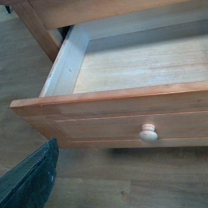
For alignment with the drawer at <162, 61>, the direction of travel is right.
